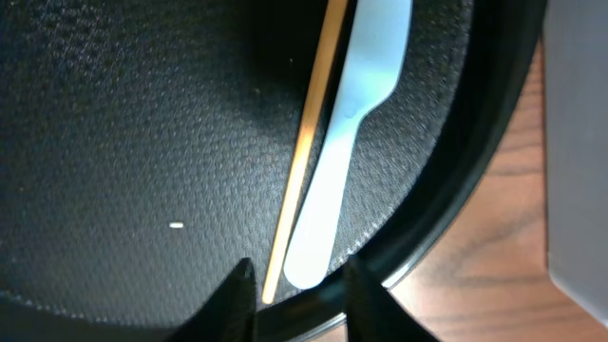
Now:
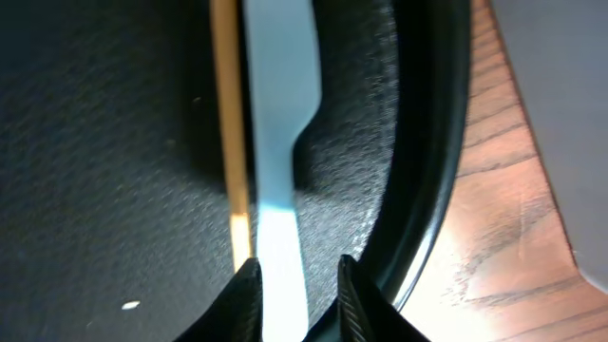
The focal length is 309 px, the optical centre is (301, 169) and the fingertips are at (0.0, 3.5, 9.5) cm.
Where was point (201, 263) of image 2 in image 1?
[250, 201]
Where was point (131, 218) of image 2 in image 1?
[202, 149]
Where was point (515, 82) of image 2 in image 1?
[544, 110]
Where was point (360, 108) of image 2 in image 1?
[421, 100]
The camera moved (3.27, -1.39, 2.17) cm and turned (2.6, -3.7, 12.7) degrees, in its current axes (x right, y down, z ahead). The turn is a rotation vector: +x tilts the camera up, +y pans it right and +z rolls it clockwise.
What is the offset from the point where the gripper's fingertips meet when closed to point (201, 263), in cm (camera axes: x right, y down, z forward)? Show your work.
Same point in image 1: (250, 201)
Lens distortion: small
With the camera's turn undone = (250, 201) rotated by (-2.6, 3.7, -12.7) degrees = (280, 223)
Shift in x = 280 − 201 = 79 px
Pixels from centre = 280 − 301 = -21 px
Depth = (focal length × move right − pixels from centre × move ahead) / shift = (309 × 3.27 − (-21) × 2.17) / 79 = (1010.43 − (-45.57)) / 79 = 1056 / 79 = 13.4 cm
Right of the camera = (x − centre x) × depth / focal length = (201 − 301) × 13.4 / 309 = -4.3 cm
Down from the camera = (y − centre y) × depth / focal length = (263 − 169) × 13.4 / 309 = 4.1 cm
Offset = (right, down, depth) − fingertips = (-4.3, 4.1, 13.4) − (0.0, 3.5, 9.5) = (-4.3, 0.6, 3.9) cm
Between the fingers? no
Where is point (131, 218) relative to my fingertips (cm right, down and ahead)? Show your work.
Same point in image 1: (202, 149)
Lens distortion: small
With the camera's turn undone = (202, 149) rotated by (-2.6, 3.7, -12.7) degrees = (223, 183)
Shift in x = 223 − 131 = 92 px
Pixels from centre = 223 − 301 = -78 px
Depth = (focal length × move right − pixels from centre × move ahead) / shift = (309 × 3.27 − (-78) × 2.17) / 92 = (1010.43 − (-169.26)) / 92 = 1179.69 / 92 = 12.8 cm
Right of the camera = (x − centre x) × depth / focal length = (131 − 301) × 12.8 / 309 = -7.0 cm
Down from the camera = (y − centre y) × depth / focal length = (218 − 169) × 12.8 / 309 = 2.0 cm
Offset = (right, down, depth) − fingertips = (-7.0, 2.0, 12.8) − (0.0, 3.5, 9.5) = (-7.0, -1.5, 3.3) cm
Between the fingers? no
